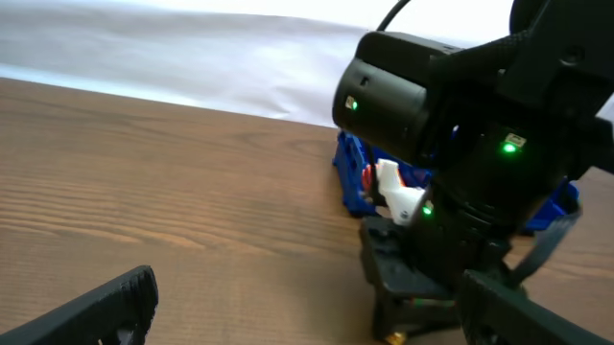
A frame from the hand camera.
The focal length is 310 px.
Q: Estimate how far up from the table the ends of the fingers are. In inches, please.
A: Approx. 6.6 inches.
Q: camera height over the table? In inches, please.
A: Approx. 9.7 inches.
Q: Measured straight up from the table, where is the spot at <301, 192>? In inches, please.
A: Approx. 0.0 inches.
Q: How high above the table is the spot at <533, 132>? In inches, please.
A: Approx. 8.2 inches.
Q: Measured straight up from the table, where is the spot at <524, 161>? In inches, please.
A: Approx. 7.7 inches.
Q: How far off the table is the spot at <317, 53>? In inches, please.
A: Approx. 5.4 inches.
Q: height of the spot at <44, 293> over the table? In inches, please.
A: Approx. 0.0 inches.
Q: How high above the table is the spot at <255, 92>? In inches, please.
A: Approx. 2.0 inches.
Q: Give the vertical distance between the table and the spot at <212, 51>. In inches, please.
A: Approx. 4.3 inches.
